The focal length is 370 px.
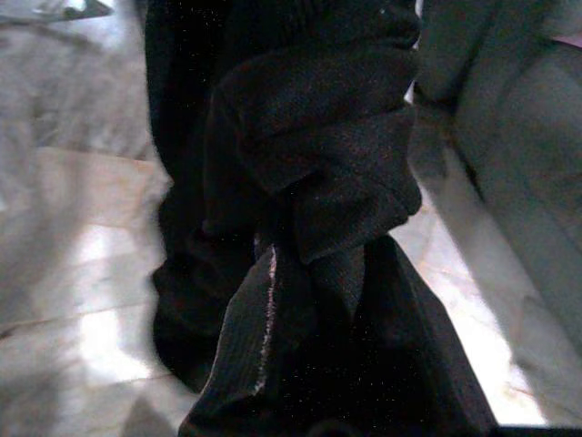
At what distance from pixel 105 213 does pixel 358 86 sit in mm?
920

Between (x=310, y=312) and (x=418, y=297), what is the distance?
0.019m

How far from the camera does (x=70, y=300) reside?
0.778m

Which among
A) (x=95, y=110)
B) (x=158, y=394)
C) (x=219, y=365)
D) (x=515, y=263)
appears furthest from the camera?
(x=95, y=110)

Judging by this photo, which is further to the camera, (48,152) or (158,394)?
(48,152)

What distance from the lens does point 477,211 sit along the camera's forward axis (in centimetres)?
91.2

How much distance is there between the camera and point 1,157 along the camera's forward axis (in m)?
0.937

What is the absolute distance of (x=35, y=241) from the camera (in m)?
0.839

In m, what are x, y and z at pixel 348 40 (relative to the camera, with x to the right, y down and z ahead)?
(0.011, -0.034, 0.072)

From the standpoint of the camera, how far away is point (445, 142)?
1.022m

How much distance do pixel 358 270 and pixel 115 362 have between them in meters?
0.784

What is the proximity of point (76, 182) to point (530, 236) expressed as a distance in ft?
3.447

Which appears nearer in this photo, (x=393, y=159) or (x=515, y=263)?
(x=393, y=159)

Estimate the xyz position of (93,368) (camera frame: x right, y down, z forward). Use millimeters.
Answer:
(-381, 295, 707)

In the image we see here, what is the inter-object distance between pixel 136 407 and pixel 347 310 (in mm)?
752

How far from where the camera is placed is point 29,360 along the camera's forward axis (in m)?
0.713

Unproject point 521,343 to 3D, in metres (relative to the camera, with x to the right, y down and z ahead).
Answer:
(0.486, 0.271, 0.771)

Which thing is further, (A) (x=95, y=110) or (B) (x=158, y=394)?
(A) (x=95, y=110)

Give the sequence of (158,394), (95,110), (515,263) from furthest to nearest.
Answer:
(95,110), (515,263), (158,394)

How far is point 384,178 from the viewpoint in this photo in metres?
0.071

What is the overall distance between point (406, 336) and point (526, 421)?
847mm

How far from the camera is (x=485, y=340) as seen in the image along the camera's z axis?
771 millimetres

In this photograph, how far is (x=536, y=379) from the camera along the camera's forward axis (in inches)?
29.00
